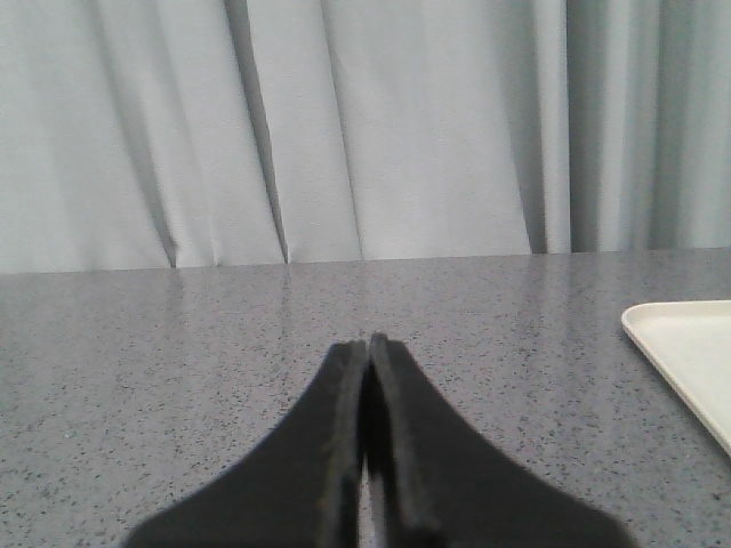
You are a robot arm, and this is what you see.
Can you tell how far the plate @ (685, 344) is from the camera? ~14.9 inches
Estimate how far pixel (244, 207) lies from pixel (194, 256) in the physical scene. ~3.7 inches
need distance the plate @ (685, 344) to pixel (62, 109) ~25.6 inches
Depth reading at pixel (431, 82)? ~23.1 inches
